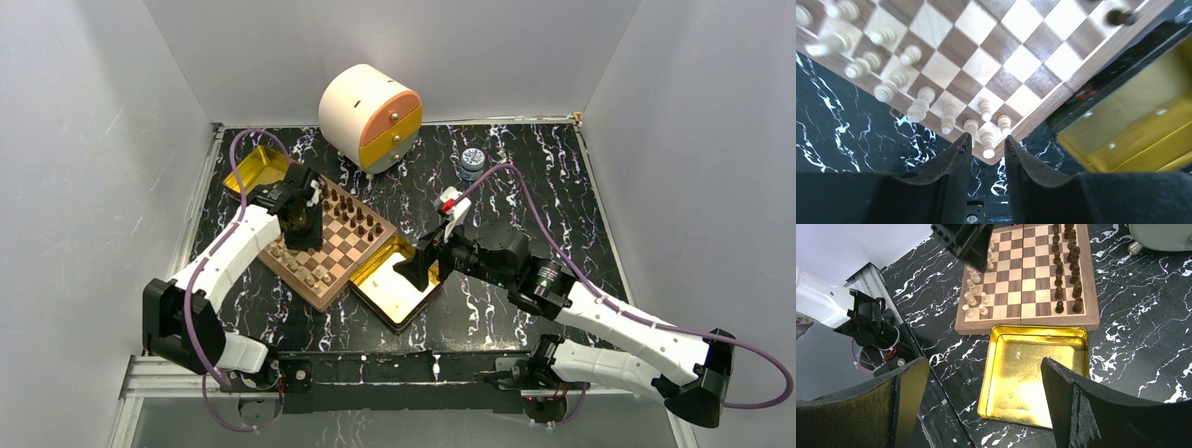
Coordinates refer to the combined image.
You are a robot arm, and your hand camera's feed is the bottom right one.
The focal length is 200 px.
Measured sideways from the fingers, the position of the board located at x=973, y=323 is 33 mm to the left.
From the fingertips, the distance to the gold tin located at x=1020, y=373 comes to 247 mm.
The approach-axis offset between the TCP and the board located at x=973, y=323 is 219 mm.
